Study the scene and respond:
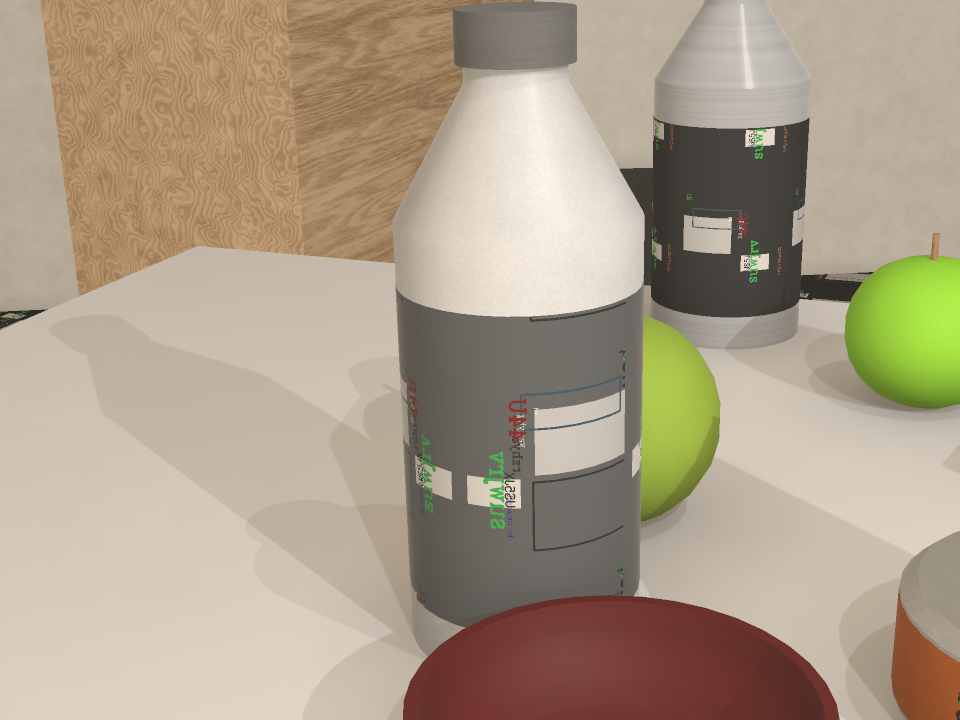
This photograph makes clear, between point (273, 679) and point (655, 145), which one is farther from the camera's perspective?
point (655, 145)

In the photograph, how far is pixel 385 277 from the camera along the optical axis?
72.2 centimetres

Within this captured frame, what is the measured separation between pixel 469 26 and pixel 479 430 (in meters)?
0.096

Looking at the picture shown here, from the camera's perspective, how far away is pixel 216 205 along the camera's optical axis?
5.067ft

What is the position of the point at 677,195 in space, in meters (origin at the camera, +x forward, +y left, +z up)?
(0.585, -0.086, 0.072)

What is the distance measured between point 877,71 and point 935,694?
3.642 metres

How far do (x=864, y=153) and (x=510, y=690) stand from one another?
3675 millimetres

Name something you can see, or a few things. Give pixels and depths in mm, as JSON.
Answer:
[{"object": "bottle", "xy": [518, 337], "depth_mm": 319}]

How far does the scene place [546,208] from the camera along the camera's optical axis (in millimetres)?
313

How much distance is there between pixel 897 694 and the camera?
330 millimetres

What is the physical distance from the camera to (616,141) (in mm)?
3719

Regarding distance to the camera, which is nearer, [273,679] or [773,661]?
[773,661]

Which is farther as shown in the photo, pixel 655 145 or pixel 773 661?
pixel 655 145

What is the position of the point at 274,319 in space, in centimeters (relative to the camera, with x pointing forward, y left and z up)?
(65.6, 10.0, 2.0)

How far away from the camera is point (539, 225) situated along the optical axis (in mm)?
313

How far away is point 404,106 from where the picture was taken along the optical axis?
171.2cm

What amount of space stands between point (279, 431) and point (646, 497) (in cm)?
17.0

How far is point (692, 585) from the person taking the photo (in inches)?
15.67
